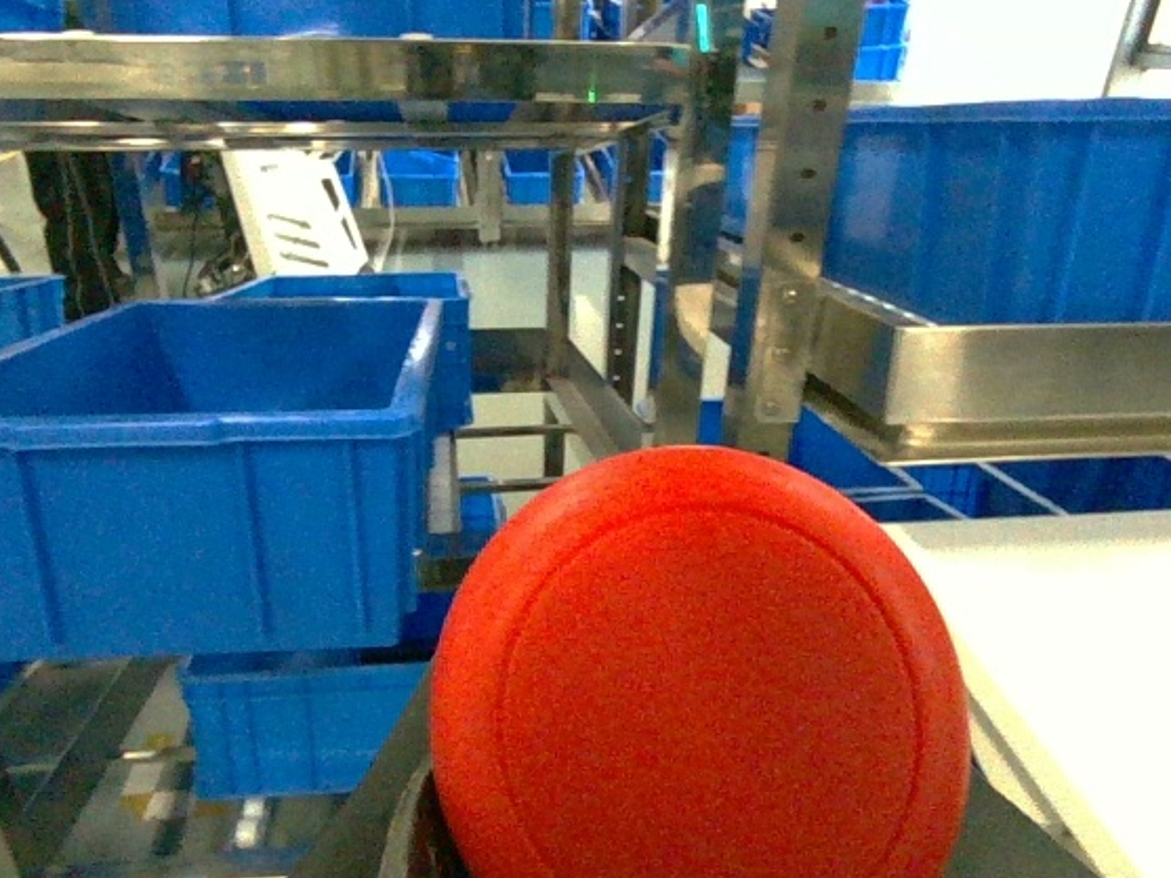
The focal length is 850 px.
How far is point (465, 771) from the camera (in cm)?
6.4
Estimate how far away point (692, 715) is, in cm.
6.3
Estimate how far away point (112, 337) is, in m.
0.896
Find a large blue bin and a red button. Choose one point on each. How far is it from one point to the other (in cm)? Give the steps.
Large blue bin: pixel (453, 381), depth: about 106.7 cm
Red button: pixel (699, 700), depth: about 6.3 cm
Difference across the image: about 15.0 cm
Depth difference = 106.7 - 6.3 = 100.4 cm
Straight-line distance = sqrt(difference across the image^2 + depth difference^2) = sqrt(15.0^2 + 100.4^2) = 101.5 cm
